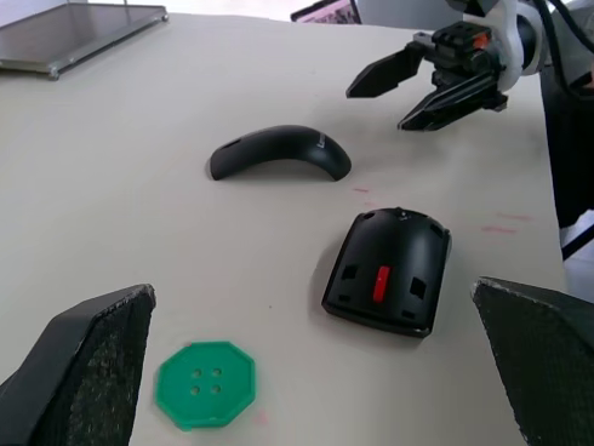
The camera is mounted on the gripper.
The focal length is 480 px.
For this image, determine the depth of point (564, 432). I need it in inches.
2.9 in.
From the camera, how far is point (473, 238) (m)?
0.326 m.
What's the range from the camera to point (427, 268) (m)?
0.260 m.
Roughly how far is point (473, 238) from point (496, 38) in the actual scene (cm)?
16.9 cm.
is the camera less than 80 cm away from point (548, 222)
Yes.
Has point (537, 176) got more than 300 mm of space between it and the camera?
Yes.
